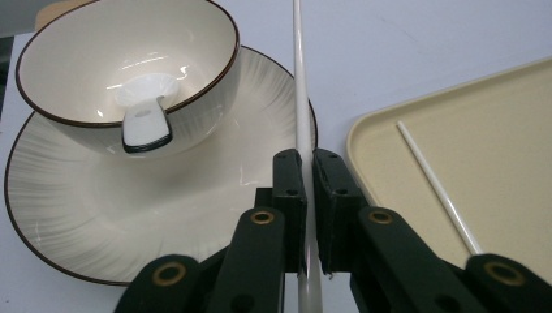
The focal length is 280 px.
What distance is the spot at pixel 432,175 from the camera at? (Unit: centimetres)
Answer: 19.1 cm
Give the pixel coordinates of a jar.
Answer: Not visible
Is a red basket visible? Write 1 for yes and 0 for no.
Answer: 0
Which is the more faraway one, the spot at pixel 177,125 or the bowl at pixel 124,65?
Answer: The bowl at pixel 124,65
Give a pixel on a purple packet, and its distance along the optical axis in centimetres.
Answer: No purple packet in view
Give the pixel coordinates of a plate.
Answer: 78,222
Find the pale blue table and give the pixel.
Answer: 417,46
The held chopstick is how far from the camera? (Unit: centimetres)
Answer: 13.8 cm
